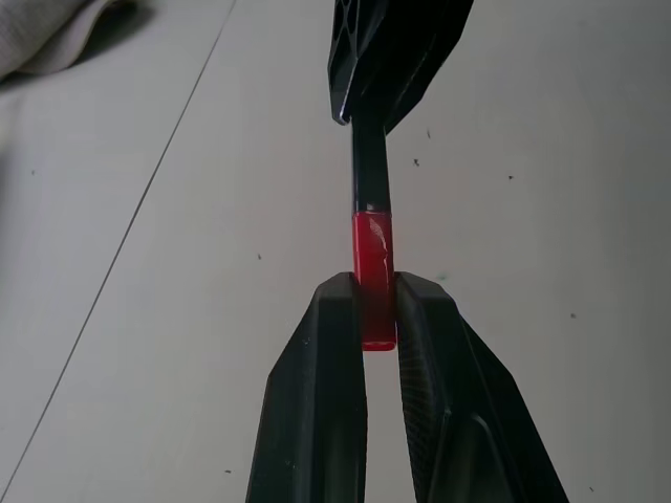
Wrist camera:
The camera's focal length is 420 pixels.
Operator: Which is closer to the camera if you compare the dark barrel at [369, 168] and the spot at pixel [406, 357]? Answer in a sentence.
Robot: The spot at pixel [406, 357] is the nearer one.
Operator: Which is closer to the camera if you compare the spot at pixel [132, 290] and the spot at pixel [293, 413]? Answer in a sentence.
Robot: The spot at pixel [293, 413] is the nearer one.
Operator: Which is closer to the camera if you compare the spot at pixel [37, 400] and the spot at pixel [382, 90]? Answer in a sentence.
Robot: The spot at pixel [382, 90] is the nearer one.
Operator: Which is closer to the camera if you compare the spot at pixel [317, 379] and the spot at pixel [154, 438]? Answer in a sentence.
Robot: The spot at pixel [317, 379] is the nearer one.
Operator: Give an estimate of the distance between the dark barrel at [369, 168] and the spot at pixel [154, 438]. Tell me briefly.
Robot: roughly 14.0cm
Operator: Calculate the distance from the spot at pixel [132, 290] to the spot at pixel [317, 379]. Answer in a sentence.
Robot: I get 18.6cm.
